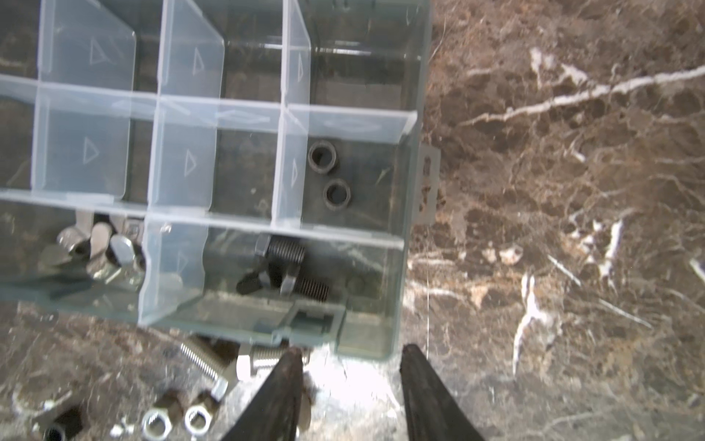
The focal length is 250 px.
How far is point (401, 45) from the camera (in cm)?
17.7
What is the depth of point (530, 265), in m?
0.184
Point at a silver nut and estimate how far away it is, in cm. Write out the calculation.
Pixel: (199, 415)
Edges: (190, 406), (212, 423)
Apparent size = √((212 - 190)² + (423 - 406)²) = 28 px
Actual size ≈ 2.1 cm
Depth = focal length · actual size / apparent size = 250 · 2.1 / 28 = 18.8 cm
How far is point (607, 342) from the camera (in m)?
0.182
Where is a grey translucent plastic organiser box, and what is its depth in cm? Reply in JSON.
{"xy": [265, 77], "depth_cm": 19.2}
